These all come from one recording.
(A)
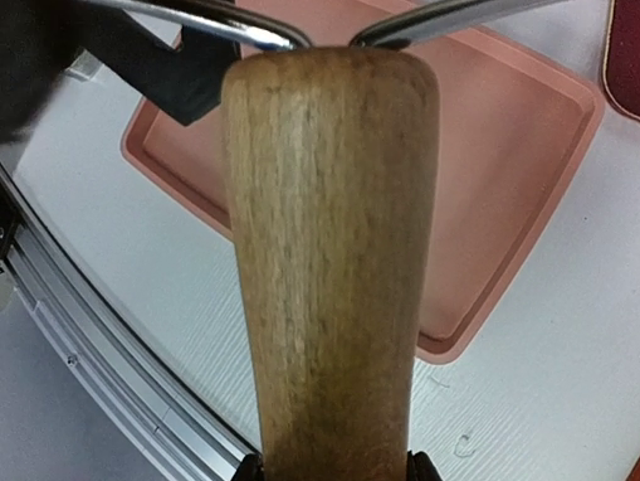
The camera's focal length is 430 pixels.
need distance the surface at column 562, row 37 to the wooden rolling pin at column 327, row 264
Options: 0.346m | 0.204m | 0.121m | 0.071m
0.346m
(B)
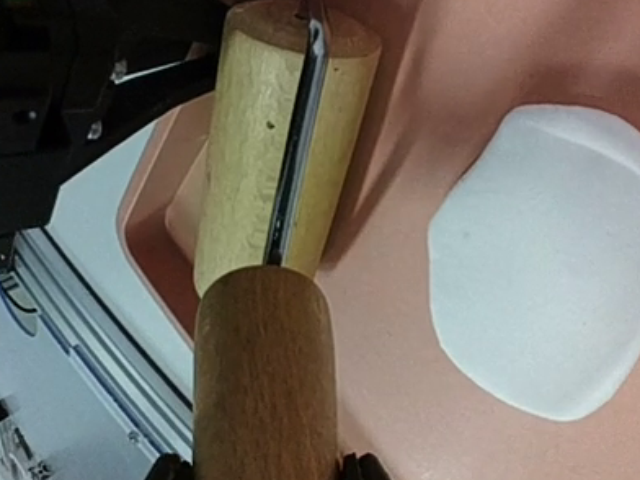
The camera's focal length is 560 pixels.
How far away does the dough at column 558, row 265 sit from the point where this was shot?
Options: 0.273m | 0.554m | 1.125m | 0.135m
0.135m
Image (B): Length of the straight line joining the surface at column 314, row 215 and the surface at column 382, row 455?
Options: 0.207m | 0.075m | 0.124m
0.124m
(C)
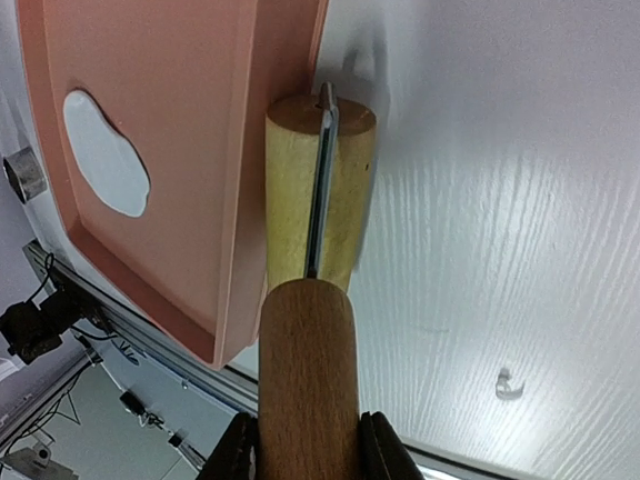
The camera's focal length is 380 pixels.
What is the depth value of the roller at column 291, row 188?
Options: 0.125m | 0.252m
0.125m
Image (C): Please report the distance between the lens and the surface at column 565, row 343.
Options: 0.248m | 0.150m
0.150m
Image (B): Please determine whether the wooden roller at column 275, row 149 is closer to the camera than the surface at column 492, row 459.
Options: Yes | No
Yes
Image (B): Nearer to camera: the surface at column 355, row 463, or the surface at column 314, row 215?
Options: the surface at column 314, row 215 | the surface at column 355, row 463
the surface at column 355, row 463
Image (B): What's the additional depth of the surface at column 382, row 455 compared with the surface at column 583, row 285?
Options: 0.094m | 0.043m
0.094m
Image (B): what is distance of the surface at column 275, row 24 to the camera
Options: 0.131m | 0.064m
0.131m
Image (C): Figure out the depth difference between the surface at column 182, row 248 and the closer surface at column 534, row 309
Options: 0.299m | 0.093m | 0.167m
0.093m
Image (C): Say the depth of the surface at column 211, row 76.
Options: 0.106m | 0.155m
0.155m
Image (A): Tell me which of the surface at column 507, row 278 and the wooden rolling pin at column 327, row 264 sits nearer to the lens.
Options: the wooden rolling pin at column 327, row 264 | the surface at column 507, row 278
the wooden rolling pin at column 327, row 264
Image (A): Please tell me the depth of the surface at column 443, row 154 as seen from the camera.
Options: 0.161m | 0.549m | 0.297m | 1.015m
0.297m
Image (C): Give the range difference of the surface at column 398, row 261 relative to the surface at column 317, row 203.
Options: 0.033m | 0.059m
0.059m
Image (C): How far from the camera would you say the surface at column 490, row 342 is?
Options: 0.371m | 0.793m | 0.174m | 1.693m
0.174m
